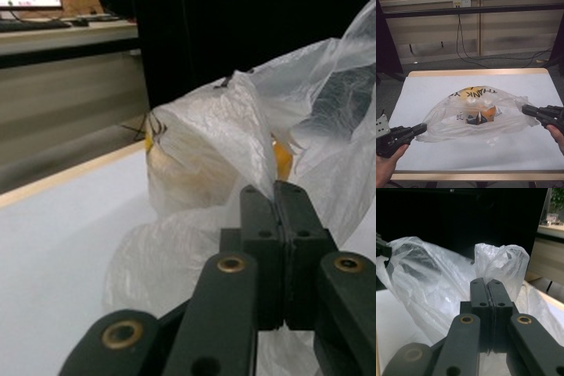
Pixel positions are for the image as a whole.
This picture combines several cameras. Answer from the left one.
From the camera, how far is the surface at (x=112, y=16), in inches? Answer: The depth is 84.0 inches.
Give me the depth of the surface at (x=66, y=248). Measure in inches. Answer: Roughly 16.6 inches.
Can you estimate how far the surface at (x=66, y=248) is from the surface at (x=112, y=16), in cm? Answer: It comes to 206.3 centimeters.
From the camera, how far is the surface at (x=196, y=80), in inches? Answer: 60.4 inches.
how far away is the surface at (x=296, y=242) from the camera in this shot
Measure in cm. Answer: It's 7.7 centimeters away.
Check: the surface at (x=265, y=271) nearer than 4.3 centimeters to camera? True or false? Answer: False.
